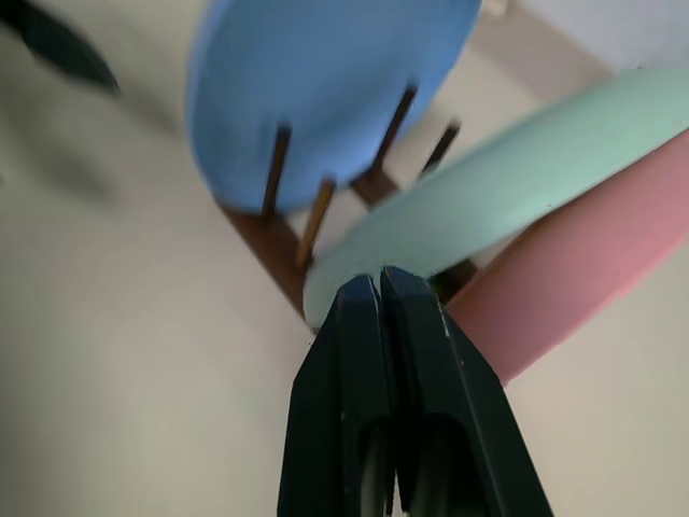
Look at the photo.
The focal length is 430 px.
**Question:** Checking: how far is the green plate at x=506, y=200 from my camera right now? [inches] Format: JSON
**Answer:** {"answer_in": 4}

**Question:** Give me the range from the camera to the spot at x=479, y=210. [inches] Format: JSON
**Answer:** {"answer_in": 4}

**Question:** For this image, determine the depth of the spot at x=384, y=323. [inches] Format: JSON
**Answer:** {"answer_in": 3}

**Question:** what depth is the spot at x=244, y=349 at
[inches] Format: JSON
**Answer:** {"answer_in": 10}

